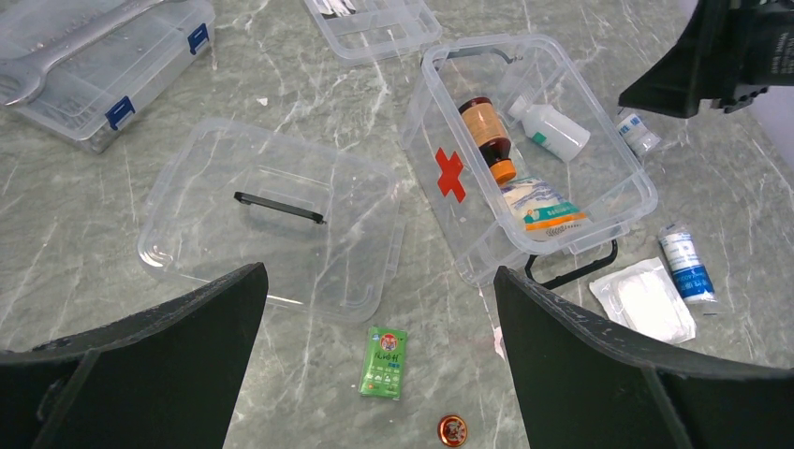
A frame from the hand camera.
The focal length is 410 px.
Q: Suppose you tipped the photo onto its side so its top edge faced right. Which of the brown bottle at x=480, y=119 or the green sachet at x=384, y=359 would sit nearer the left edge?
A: the green sachet
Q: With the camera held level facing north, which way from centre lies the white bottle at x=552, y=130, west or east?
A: east
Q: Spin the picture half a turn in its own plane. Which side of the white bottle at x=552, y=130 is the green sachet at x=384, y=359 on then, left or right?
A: right
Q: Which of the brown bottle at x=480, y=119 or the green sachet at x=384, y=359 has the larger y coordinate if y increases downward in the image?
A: the green sachet
